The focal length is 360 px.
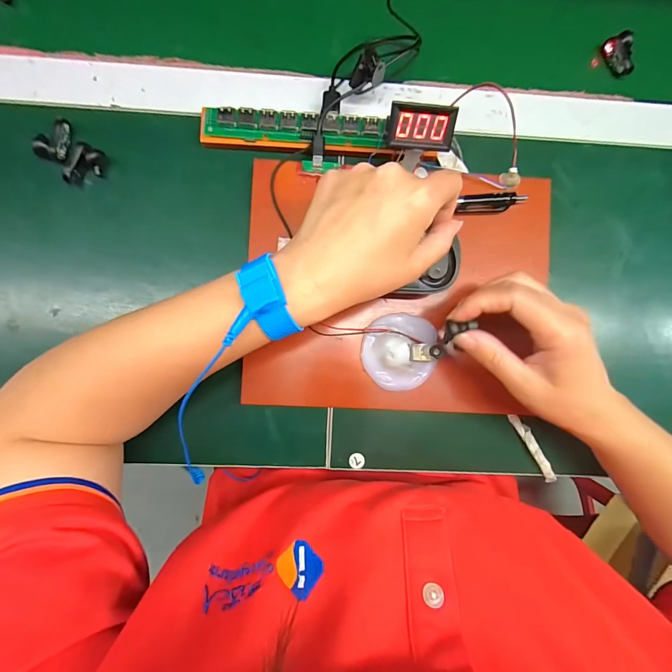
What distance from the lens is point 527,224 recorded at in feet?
1.00

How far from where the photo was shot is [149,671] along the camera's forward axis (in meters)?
0.16

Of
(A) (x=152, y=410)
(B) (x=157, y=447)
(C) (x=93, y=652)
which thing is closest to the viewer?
(C) (x=93, y=652)

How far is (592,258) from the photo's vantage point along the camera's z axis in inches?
12.99

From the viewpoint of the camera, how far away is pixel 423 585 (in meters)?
0.21

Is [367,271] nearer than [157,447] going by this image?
Yes

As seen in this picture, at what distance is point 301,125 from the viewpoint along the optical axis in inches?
11.74

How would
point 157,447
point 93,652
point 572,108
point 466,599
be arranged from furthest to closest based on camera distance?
1. point 572,108
2. point 157,447
3. point 466,599
4. point 93,652

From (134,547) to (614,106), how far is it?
0.49 metres

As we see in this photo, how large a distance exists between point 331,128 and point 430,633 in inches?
13.78

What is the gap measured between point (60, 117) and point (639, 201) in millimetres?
497

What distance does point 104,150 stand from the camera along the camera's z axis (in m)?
0.31

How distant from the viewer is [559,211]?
0.33m

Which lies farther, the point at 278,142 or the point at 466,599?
the point at 278,142

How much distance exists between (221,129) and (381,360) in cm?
22.9

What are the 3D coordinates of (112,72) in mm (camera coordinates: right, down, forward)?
(-189, -222, 308)

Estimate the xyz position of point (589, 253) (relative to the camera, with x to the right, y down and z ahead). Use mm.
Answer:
(230, -75, 330)

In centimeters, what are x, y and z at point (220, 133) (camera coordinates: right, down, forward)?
(-9.5, -16.7, 30.1)

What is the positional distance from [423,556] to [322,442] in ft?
0.38

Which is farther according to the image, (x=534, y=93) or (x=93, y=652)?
(x=534, y=93)

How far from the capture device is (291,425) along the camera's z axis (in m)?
0.31

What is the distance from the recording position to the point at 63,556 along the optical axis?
17.0cm

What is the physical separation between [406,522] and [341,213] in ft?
0.66
